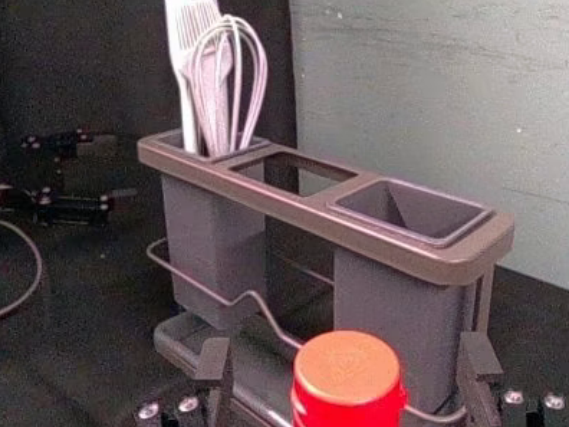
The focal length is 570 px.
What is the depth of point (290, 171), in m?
0.35
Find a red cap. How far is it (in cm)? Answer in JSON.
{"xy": [347, 397], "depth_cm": 12.1}
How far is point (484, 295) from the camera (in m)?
0.25
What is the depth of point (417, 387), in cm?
26.1
